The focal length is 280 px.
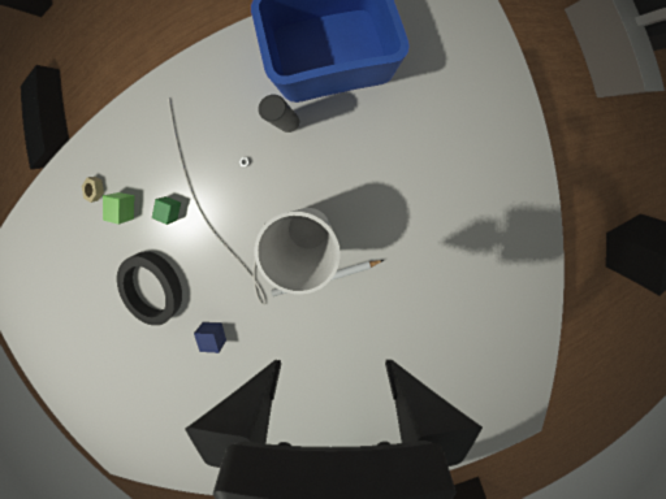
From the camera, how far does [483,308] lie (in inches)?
13.46

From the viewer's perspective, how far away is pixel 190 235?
321 millimetres

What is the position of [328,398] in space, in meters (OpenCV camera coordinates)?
(-0.007, 0.226, 0.390)

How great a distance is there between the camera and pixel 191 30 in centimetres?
89.9

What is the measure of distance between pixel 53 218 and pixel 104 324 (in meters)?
0.208

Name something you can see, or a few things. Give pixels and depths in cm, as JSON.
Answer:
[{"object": "block", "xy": [210, 337], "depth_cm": 32.7}, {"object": "pen", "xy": [341, 273], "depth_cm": 32.1}, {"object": "cup", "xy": [298, 251], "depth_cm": 30.6}, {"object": "cylinder", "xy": [279, 112], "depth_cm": 20.6}, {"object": "bin", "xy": [327, 43], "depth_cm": 25.2}]

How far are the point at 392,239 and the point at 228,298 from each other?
21.7 cm

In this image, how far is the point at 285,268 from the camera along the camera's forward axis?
0.263m

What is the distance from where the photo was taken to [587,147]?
99.3 cm

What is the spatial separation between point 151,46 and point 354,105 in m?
1.367

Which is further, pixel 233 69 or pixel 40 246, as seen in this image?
pixel 40 246

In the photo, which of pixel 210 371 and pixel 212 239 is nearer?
pixel 212 239

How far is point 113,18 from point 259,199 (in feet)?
5.636

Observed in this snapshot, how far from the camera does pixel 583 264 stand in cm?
117.7

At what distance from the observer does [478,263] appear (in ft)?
1.061

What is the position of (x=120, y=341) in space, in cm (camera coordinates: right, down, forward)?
(-37.0, 15.9, 37.8)

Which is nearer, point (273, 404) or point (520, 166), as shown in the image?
point (520, 166)

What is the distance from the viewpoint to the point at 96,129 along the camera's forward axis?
0.913 ft
